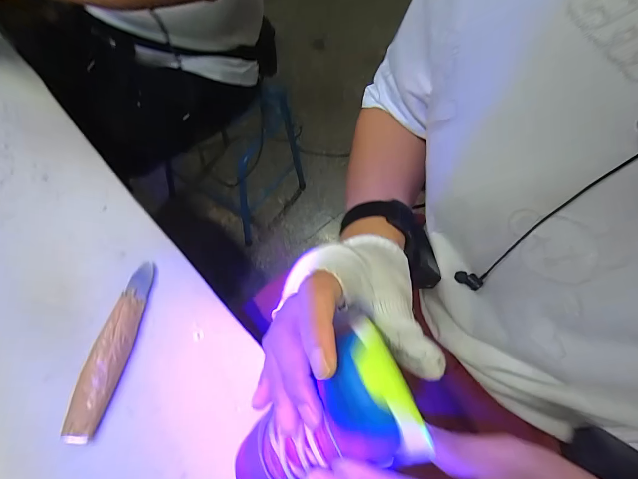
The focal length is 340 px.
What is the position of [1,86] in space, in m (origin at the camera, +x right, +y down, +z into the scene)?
(-0.453, -0.217, 0.483)

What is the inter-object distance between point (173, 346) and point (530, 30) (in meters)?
0.386

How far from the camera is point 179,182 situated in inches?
46.98

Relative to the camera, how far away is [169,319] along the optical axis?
0.351 m

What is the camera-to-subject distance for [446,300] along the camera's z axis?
364 mm

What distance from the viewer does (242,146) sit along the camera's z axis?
1.244 meters

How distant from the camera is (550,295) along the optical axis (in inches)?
10.20

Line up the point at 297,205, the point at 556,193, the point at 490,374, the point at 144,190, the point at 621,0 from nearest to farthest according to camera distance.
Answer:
the point at 621,0 < the point at 556,193 < the point at 490,374 < the point at 144,190 < the point at 297,205

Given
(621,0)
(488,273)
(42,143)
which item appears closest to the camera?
(621,0)

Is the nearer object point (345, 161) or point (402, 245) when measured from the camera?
point (402, 245)

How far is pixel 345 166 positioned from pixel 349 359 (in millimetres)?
1328

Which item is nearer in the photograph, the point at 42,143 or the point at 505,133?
the point at 505,133

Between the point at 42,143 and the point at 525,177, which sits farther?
the point at 42,143

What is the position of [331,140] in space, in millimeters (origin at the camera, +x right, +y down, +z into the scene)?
(54, -422, 1444)

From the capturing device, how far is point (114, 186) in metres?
0.428

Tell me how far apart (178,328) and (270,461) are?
18.3 cm

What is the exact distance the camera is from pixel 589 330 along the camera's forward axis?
9.65 inches

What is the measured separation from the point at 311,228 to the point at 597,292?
1.058 metres

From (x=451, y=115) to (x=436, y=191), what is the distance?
2.67 inches

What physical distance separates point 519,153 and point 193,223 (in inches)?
43.80

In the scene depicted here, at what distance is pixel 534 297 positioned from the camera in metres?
0.272

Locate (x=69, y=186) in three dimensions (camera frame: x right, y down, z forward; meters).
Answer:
(-0.312, -0.066, 0.425)

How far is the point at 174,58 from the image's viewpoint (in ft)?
2.153
